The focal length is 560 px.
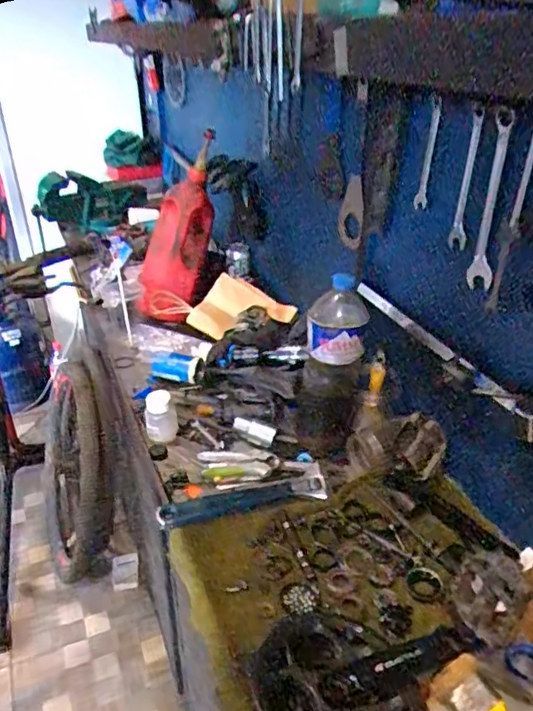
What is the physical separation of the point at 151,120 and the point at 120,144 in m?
0.203

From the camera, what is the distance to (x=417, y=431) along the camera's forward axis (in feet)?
2.789

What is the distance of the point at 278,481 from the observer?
0.862 m

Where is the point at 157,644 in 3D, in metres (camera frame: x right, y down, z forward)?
(-0.292, 0.772, 1.505)

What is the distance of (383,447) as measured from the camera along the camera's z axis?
874 millimetres

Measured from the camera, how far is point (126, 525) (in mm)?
1743

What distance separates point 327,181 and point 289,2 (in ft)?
2.195

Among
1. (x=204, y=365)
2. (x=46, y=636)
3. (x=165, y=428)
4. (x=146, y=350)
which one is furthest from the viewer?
(x=46, y=636)

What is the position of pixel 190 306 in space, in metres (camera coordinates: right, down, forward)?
(-0.177, -0.115, 1.306)

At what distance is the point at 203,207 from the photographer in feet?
3.715

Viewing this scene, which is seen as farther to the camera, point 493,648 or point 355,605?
point 355,605

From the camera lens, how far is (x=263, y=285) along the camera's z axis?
1.432 m

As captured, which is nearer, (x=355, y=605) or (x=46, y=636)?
(x=355, y=605)

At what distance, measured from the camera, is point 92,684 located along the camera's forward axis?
4.815 ft

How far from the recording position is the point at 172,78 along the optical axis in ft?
4.495

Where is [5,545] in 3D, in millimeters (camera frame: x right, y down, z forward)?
(-851, 620, 1837)

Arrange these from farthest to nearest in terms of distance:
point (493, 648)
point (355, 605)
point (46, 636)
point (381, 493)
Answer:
point (46, 636)
point (381, 493)
point (355, 605)
point (493, 648)

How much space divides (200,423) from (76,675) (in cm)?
96.7

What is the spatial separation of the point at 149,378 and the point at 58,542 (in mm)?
954

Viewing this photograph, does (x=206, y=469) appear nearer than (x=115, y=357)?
Yes

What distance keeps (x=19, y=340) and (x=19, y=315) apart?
120 mm

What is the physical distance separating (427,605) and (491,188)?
0.502m

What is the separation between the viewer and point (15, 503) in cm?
193.6
